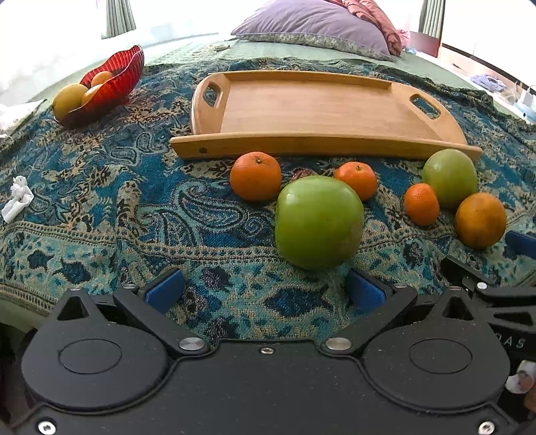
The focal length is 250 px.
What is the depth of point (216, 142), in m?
0.22
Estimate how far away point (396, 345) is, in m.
0.05
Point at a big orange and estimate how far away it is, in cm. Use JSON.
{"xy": [480, 221], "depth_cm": 13.9}
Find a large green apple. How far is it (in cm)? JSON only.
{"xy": [318, 223], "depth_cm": 12.4}
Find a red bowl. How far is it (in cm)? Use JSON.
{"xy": [107, 87], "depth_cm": 30.2}
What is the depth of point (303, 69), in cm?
48.1
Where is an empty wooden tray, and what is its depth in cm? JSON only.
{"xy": [322, 110], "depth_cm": 30.7}
